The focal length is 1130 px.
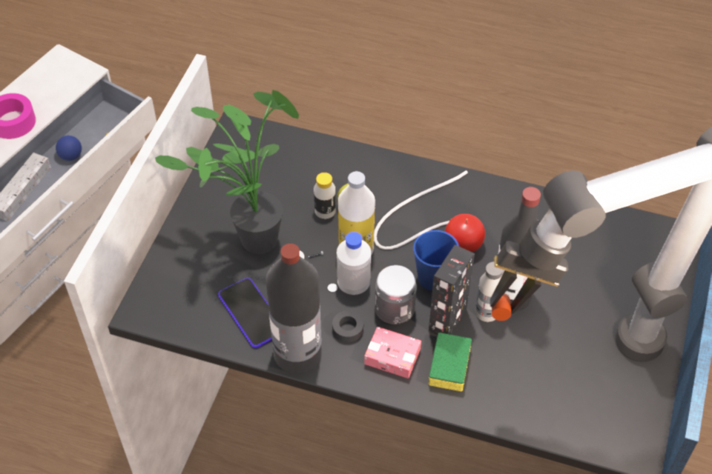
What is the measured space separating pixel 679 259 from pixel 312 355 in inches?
25.57

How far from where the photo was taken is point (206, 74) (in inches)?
92.89

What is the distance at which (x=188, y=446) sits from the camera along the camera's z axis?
9.573ft

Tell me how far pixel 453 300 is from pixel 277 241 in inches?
15.96

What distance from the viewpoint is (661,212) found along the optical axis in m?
3.436

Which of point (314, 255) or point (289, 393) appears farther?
point (289, 393)

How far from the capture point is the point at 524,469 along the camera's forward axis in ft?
9.576

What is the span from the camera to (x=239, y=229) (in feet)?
6.978

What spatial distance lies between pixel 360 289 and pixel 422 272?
0.123 m

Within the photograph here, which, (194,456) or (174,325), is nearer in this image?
(174,325)

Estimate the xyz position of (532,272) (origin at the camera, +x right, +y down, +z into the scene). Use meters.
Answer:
(0.272, 0.056, 1.741)

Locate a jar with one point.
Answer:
[395, 295]

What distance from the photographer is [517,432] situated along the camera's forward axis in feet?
6.427

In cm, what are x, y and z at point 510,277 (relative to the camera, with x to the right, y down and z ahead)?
(23.9, 6.3, 174.4)

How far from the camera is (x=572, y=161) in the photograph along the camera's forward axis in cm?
355.8

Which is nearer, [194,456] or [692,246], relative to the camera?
[692,246]

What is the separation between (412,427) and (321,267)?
96.0 cm

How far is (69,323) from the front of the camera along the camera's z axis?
318.9 cm
